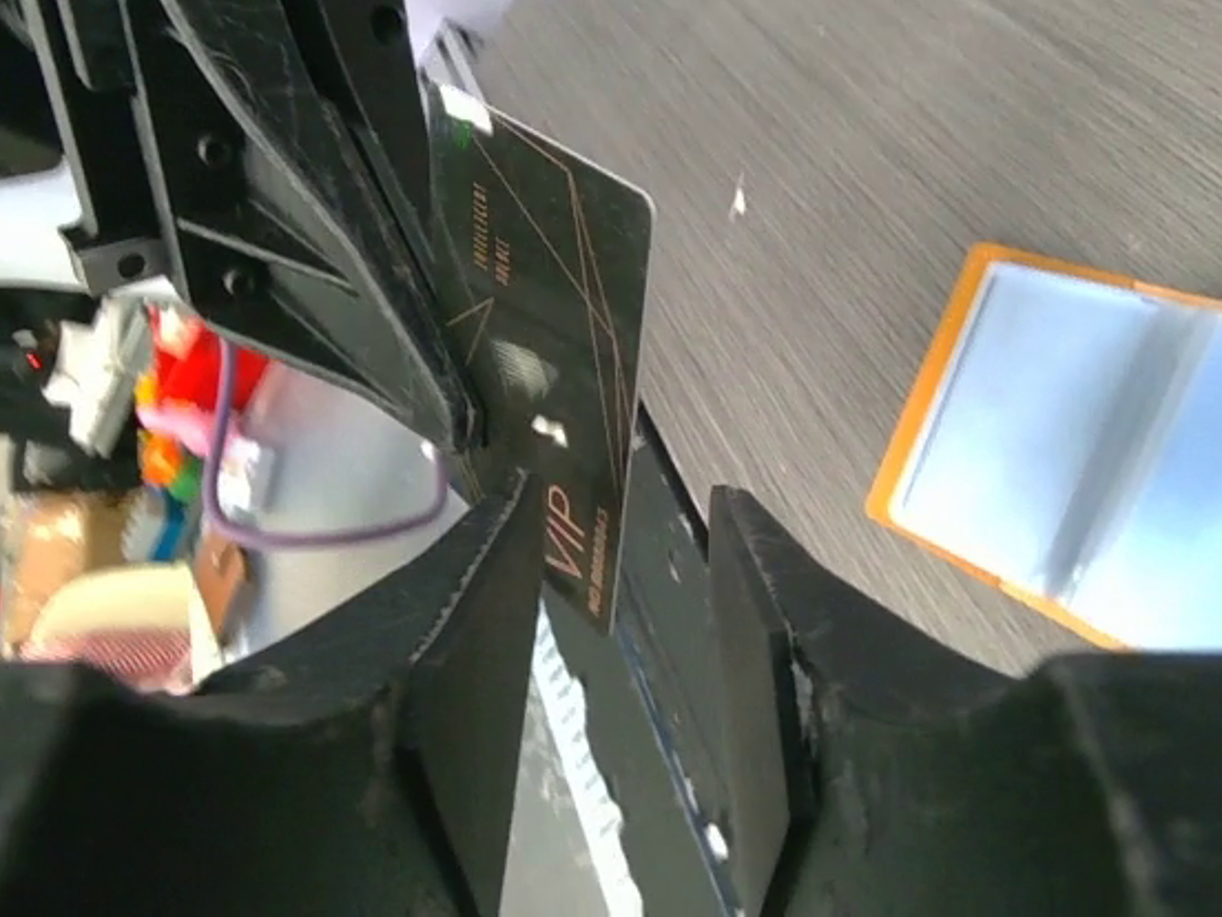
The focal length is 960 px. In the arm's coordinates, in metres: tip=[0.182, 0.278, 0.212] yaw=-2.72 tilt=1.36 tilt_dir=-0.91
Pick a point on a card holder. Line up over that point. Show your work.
Card holder: at (1161, 452)
Going straight down, the gripper lands at: (1117, 615)
Gap right in the image ≈ 0.020 m
Gap up in the image ≈ 0.042 m
Image right, in the arm's axes = (cos(yaw), sin(yaw)) = (cos(-2.72), sin(-2.72)) = (-0.912, -0.409)
Image up, in the arm's axes = (-sin(yaw), cos(yaw)) = (0.409, -0.912)
Move = gap right × image right + gap up × image up = 0.020 × (-0.912, -0.409) + 0.042 × (0.409, -0.912) = (-0.001, -0.046) m
Target = tip + move = (0.182, 0.278) + (-0.001, -0.046) = (0.181, 0.232) m
Distance to move = √((-0.001)² + (-0.046)²) = 0.046 m
Lined up to begin with (within 0.02 m)? 0.046 ≥ 0.02, so no
